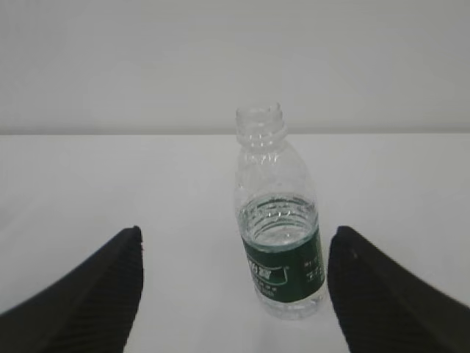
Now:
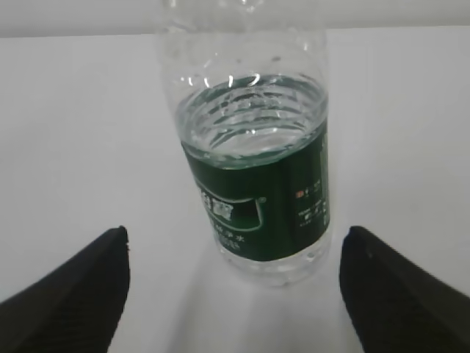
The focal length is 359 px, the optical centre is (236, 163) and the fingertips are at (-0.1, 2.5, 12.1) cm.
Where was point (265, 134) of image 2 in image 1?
[286, 230]
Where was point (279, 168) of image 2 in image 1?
[295, 251]
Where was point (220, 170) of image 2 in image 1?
[264, 253]
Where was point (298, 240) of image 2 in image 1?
[306, 290]
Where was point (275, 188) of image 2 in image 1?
[293, 262]
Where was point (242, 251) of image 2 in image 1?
[274, 297]
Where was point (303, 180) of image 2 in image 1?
[308, 257]
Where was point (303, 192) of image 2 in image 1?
[308, 263]
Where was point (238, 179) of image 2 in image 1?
[274, 257]
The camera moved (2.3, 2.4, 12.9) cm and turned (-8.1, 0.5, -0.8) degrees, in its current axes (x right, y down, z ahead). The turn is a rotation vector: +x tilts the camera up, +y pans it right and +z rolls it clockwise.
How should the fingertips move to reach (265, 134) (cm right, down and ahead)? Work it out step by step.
In image 1: (286, 230)
Lens distortion: small
Without the rotation = (286, 230) rotated by (8.1, -0.5, 0.8) degrees = (281, 179)
Shift in y = 179 - 134 = 45 px
Pixels from centre = 179 - 163 = 16 px
Depth = (focal length × move down - pixels from centre × move ahead) / shift = (359 × 2.4 - 16 × 12.9) / 45 = (861.6 - 206.4) / 45 = 655.2 / 45 = 14.6 cm
Right of the camera = (x - centre x) × depth / focal length = (265 - 236) × 14.6 / 359 = 1.2 cm
Down from the camera = (y - centre y) × depth / focal length = (134 - 163) × 14.6 / 359 = -1.2 cm
From the fingertips = (right, down, depth) - fingertips = (1.2, -1.2, 14.6) - (-0.1, 2.5, 12.1) = (1.3, -3.7, 2.5) cm
Is that point where the fingertips would close? no
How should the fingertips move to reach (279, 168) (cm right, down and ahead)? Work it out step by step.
In image 1: (295, 251)
Lens distortion: small
Without the rotation = (295, 251) rotated by (8.1, -0.5, 0.8) degrees = (290, 199)
Shift in y = 199 - 168 = 31 px
Pixels from centre = 199 - 163 = 36 px
Depth = (focal length × move down - pixels from centre × move ahead) / shift = (359 × 2.4 - 36 × 12.9) / 31 = (861.6 - 464.4) / 31 = 397.2 / 31 = 12.8 cm
Right of the camera = (x - centre x) × depth / focal length = (279 - 236) × 12.8 / 359 = 1.5 cm
Down from the camera = (y - centre y) × depth / focal length = (168 - 163) × 12.8 / 359 = 0.2 cm
From the fingertips = (right, down, depth) - fingertips = (1.5, 0.2, 12.8) - (-0.1, 2.5, 12.1) = (1.6, -2.3, 0.7) cm
Is that point where the fingertips would close? no
